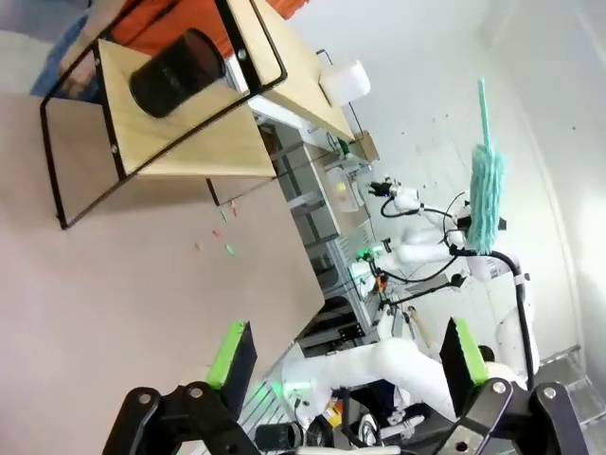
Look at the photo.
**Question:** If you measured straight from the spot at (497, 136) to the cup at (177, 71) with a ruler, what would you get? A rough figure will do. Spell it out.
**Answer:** three hundred sixty-one centimetres

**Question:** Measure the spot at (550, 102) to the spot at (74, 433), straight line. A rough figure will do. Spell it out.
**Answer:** three hundred sixty-four centimetres

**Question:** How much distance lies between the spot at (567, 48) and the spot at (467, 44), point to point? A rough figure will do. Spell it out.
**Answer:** one hundred thirty-seven centimetres

